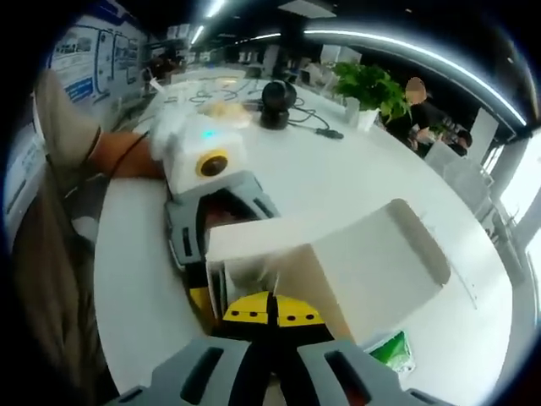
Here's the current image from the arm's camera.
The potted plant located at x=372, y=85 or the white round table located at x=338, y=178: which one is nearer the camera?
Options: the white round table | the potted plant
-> the white round table
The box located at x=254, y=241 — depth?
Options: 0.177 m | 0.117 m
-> 0.117 m
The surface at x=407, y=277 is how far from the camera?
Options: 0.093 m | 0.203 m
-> 0.093 m
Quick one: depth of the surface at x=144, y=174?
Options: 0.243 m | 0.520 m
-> 0.243 m
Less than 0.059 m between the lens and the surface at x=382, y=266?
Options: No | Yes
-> No
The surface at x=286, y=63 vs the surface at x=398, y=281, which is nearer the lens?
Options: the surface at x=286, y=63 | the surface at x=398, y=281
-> the surface at x=398, y=281
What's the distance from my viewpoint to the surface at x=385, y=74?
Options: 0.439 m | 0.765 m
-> 0.439 m
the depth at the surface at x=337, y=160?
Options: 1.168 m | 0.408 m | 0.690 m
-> 0.408 m
